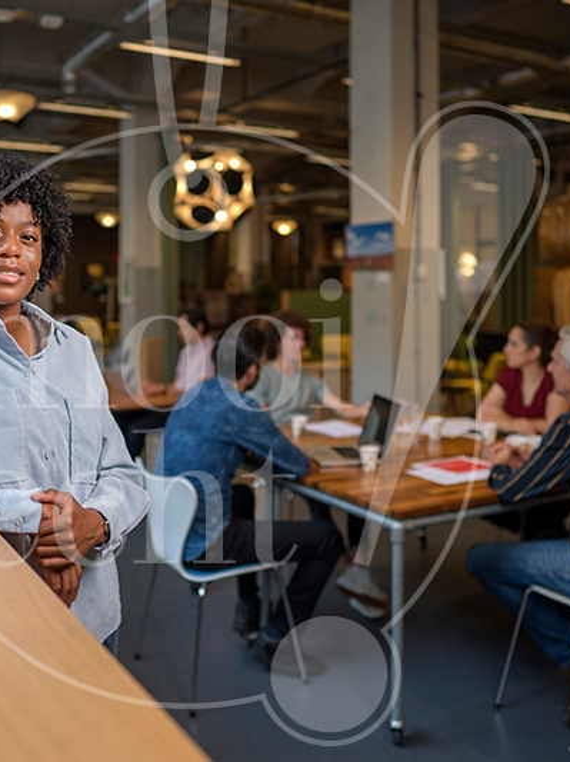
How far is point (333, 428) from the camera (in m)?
4.264
